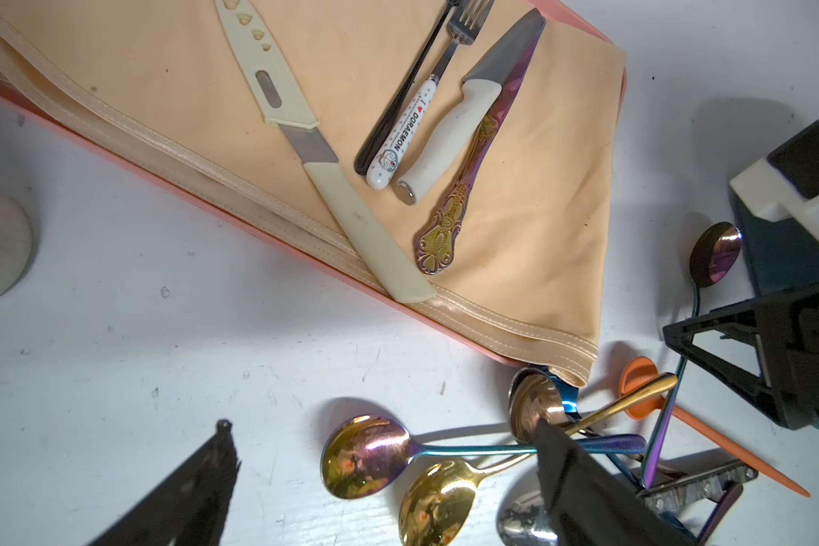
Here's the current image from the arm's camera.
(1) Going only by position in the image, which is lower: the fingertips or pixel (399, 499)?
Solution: Pixel (399, 499).
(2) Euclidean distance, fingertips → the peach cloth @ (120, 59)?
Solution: 232 millimeters.
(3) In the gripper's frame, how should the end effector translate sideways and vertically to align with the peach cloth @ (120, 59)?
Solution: Left 150 millimeters, then up 103 millimeters.
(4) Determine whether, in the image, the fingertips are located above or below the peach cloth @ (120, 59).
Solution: Below.
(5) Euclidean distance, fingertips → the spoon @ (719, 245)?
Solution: 317 millimeters.
